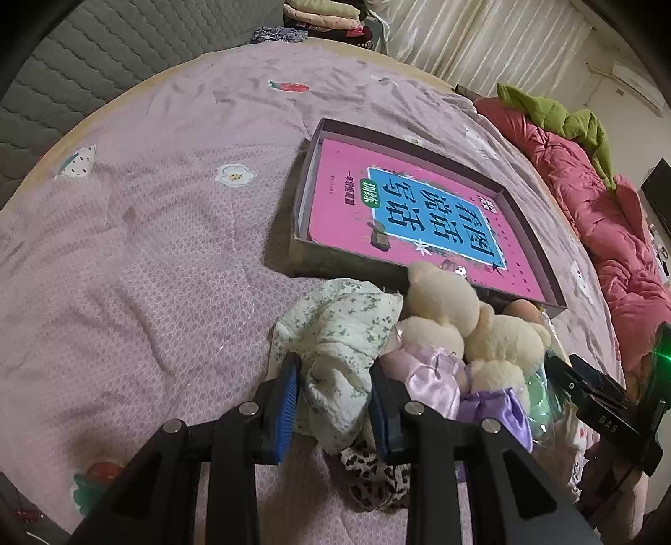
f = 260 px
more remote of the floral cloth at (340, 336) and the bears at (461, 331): the bears
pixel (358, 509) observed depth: 10.9 cm
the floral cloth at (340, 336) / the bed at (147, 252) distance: 15.0 cm
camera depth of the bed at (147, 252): 14.7 cm
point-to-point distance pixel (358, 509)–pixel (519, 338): 13.7 cm
